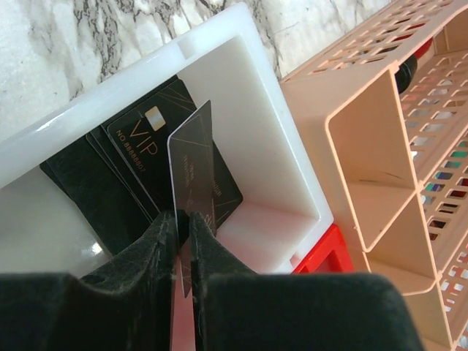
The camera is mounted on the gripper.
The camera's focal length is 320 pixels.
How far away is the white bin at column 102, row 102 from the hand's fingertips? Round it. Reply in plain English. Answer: The straight-line distance between the gripper tips and the white bin at column 102, row 102 is 7 cm.
